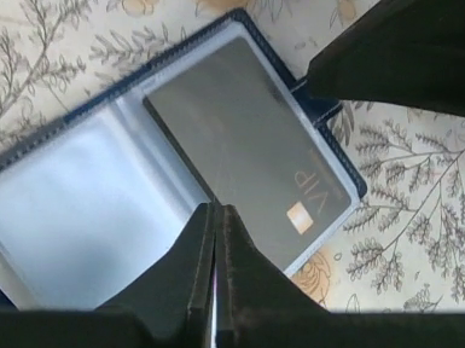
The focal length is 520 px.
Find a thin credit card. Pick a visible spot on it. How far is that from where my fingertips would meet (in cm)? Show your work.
Where the fingertips would meet: at (217, 213), depth ~ 14.9 cm
Thin credit card: at (238, 133), depth ~ 20.6 cm
Ahead = object depth - fingertip depth = 20.6 - 14.9 = 5.7 cm
Right of the fingertips ~ 0.8 cm
Down from the fingertips ~ -2.4 cm
Distance = sqrt(ahead**2 + right**2 + down**2) = sqrt(5.7**2 + 0.8**2 + (-2.4)**2) = 6.2 cm
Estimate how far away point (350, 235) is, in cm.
23.9
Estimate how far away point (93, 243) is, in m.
0.169
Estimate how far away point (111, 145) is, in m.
0.179
